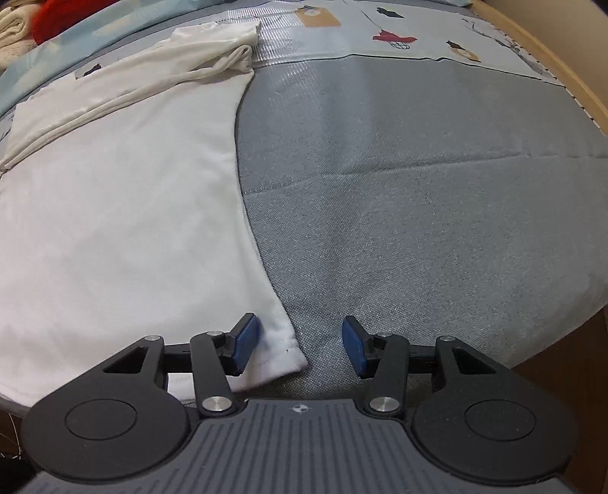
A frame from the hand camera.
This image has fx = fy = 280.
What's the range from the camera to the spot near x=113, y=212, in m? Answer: About 0.205 m.
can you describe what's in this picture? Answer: a black gripper with blue-tipped fingers is over a white cloth lying on a grey fabric surface, with a printed strip and some other fabrics at the far end.
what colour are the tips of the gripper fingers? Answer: dark blue
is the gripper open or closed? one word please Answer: open
